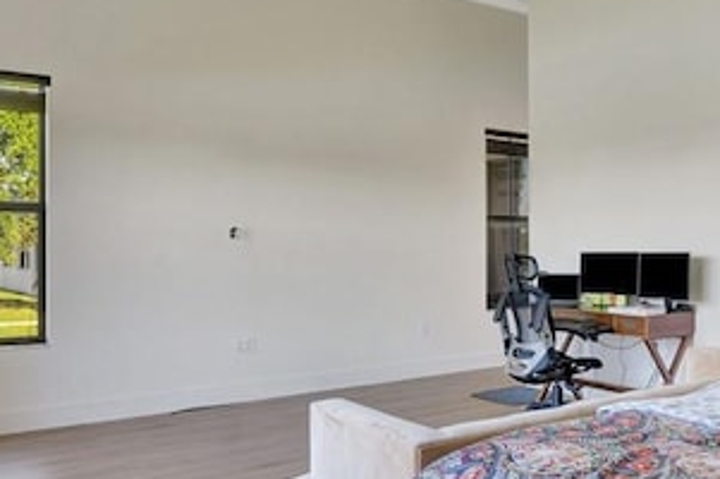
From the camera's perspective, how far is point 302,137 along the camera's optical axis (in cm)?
654

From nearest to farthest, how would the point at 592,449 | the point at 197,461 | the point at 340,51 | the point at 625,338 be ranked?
1. the point at 592,449
2. the point at 197,461
3. the point at 625,338
4. the point at 340,51

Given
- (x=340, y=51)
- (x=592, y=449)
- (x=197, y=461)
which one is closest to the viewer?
(x=592, y=449)

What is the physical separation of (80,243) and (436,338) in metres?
3.10

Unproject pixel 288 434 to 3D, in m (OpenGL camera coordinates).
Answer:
(-0.42, -1.25, -5.04)

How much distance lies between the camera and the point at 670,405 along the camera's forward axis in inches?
75.7

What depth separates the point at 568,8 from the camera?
585 centimetres

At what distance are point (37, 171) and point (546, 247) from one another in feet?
12.1

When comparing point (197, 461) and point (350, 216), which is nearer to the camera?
point (197, 461)

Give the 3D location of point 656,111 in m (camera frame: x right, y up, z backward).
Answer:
(2.08, 0.91, -5.06)

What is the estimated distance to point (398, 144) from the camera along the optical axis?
23.0ft

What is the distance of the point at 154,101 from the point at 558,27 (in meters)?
3.12

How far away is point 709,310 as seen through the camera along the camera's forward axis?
462 centimetres

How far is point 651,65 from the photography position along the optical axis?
5.10 metres

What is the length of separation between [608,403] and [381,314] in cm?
484

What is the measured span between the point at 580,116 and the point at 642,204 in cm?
97

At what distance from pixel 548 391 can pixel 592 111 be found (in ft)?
7.08

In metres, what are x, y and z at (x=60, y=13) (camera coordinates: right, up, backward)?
(-1.94, 1.52, -5.67)

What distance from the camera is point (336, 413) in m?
2.12

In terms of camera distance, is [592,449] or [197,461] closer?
[592,449]

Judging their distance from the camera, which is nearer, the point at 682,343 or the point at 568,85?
the point at 682,343

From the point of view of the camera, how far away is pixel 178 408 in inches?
234

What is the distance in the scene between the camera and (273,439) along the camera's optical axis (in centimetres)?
494
